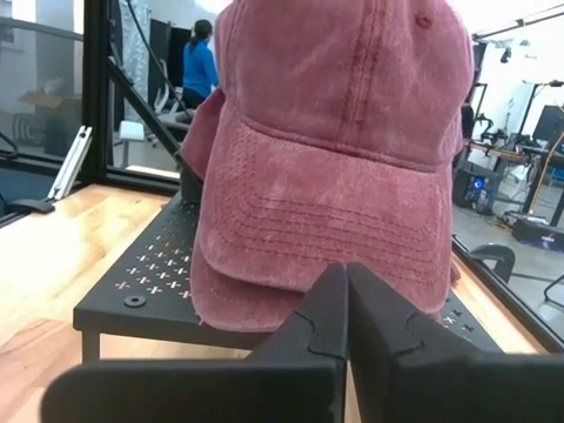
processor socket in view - No
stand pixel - x=146, y=293
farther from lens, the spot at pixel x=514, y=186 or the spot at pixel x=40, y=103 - The spot at pixel x=514, y=186
